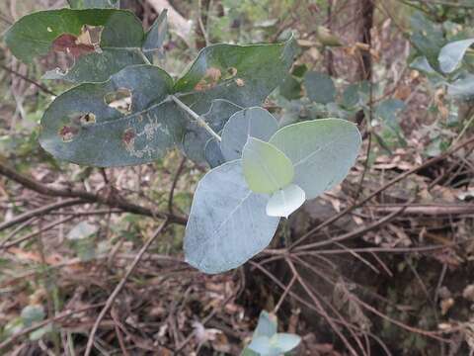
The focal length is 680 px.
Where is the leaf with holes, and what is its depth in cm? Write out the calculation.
Location: (115, 125)
Edges: (39, 136), (176, 107)
Apparent size = √((176 - 39)² + (136 - 107)²) = 140 px
Actual size ≈ 7.3 cm
Depth = focal length × actual size / apparent size = 680 × 7.3 / 140 = 35.5 cm
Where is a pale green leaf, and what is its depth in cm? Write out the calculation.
Location: (226, 222)
Edges: (215, 272), (239, 160)
Apparent size = √((239 - 215)² + (272 - 160)²) = 115 px
Actual size ≈ 5.4 cm
Depth = focal length × actual size / apparent size = 680 × 5.4 / 115 = 31.9 cm
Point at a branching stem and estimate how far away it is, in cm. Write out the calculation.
Location: (196, 117)
Edges: (170, 95), (221, 139)
Apparent size = √((221 - 170)² + (139 - 95)²) = 67 px
Actual size ≈ 3.6 cm
Depth = focal length × actual size / apparent size = 680 × 3.6 / 67 = 36.5 cm
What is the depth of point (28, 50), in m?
0.355
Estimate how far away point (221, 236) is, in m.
0.320
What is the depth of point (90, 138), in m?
0.349
